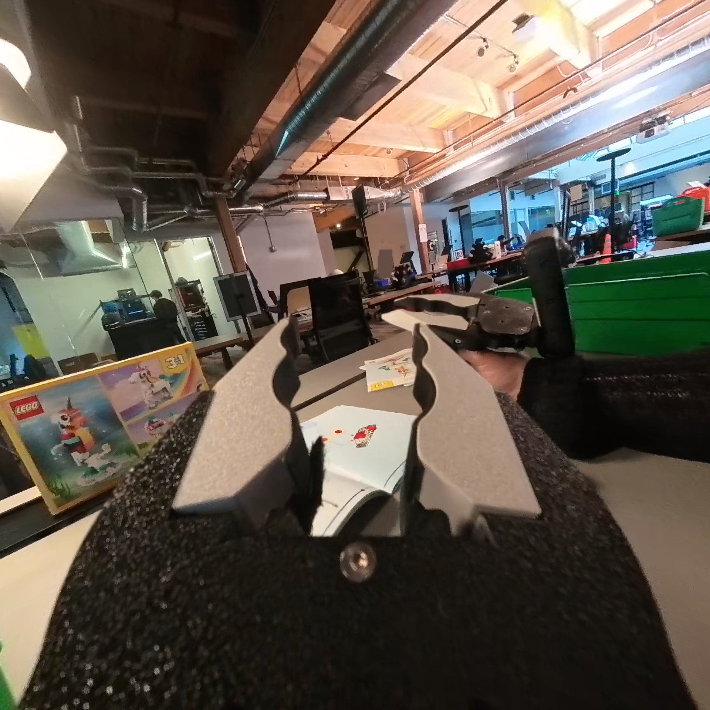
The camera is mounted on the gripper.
<question>For this image, determine the depth of the green bin at (634, 307). Answer in a sentence.</question>
<answer>From the lens, the green bin at (634, 307) is about 368 millimetres away.</answer>
<question>how far away is the open instruction booklet at (357, 449) from the black sleeve at (614, 403)
Answer in a sentence.</question>
<answer>The open instruction booklet at (357, 449) lies at a distance from the black sleeve at (614, 403) of about 226 millimetres.</answer>
<question>Is it the case that the open instruction booklet at (357, 449) is closer to the camera than the black sleeve at (614, 403)?</question>
<answer>No.</answer>
